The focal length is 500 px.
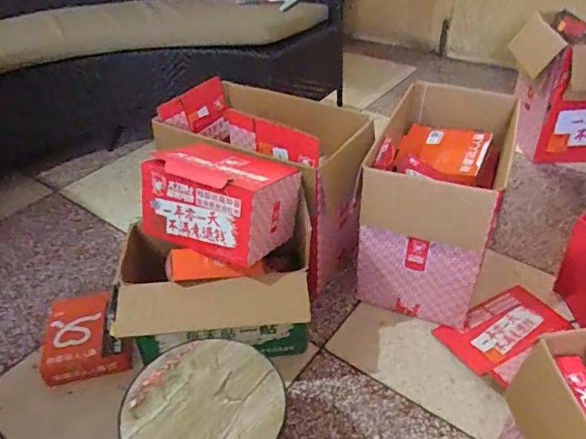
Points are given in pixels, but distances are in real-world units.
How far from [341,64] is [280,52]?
49.6 cm

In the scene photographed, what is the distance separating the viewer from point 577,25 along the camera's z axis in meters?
1.68

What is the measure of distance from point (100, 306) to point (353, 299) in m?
0.67

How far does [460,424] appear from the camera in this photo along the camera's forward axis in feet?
3.67

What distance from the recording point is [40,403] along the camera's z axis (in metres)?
1.15

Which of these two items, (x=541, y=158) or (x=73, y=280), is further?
(x=541, y=158)

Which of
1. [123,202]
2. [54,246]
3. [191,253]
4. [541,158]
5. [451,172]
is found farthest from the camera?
[541,158]

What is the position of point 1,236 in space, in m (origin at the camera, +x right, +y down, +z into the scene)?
(-0.896, 0.053, 1.520)

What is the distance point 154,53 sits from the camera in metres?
1.66

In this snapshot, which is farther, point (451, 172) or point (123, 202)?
point (123, 202)

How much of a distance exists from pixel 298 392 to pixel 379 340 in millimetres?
261

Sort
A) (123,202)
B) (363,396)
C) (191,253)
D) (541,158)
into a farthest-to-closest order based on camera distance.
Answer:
(541,158)
(123,202)
(363,396)
(191,253)

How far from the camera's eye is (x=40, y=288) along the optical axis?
4.522ft

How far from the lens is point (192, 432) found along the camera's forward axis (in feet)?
2.65

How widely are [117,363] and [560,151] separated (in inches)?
66.75

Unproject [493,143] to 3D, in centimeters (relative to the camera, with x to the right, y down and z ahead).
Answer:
(58.2, -22.1, 143.8)

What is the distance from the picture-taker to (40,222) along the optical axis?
5.156 feet

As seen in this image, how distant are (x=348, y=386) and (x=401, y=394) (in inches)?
4.97

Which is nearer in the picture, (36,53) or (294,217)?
(294,217)

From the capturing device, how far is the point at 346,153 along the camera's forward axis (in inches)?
57.12

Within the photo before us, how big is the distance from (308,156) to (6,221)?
1035mm

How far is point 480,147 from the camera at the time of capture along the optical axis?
139.4 centimetres

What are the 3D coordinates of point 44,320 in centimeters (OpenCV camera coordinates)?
(-64.2, 26.1, 127.9)
